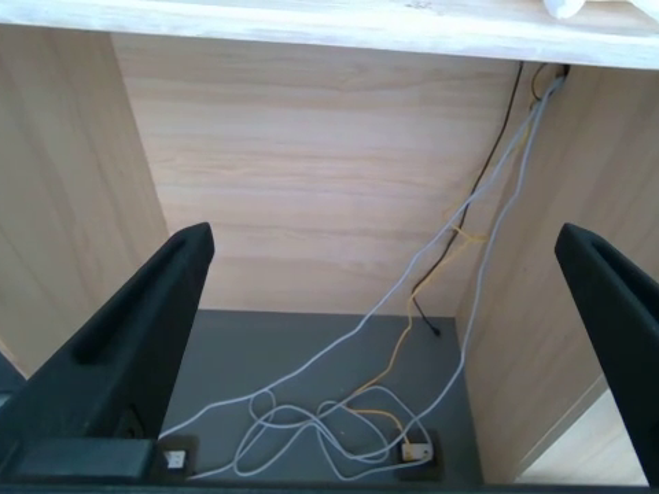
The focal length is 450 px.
camera to the surface at (x=261, y=195) distance pls
Give it in millimetres. Reply in plain English.
I'd estimate 1029 millimetres.
I need to know which is nearer the camera, the surface at (x=352, y=416) or the surface at (x=245, y=67). Reply in plain English.
The surface at (x=245, y=67), I think.
Is it the surface at (x=353, y=260) or the surface at (x=359, y=54) that's closer to the camera? Reply in plain English.
The surface at (x=359, y=54) is closer.
The surface at (x=140, y=228) is less than 420 millimetres from camera, true?
nope
Are the camera and the surface at (x=385, y=188) separated by more than 2000 millimetres?
nope
If you measured straight from the surface at (x=245, y=67) to the surface at (x=385, y=188) with a ruler, what would you get? Give it in millimetres. Reply in plain English.
approx 371 millimetres
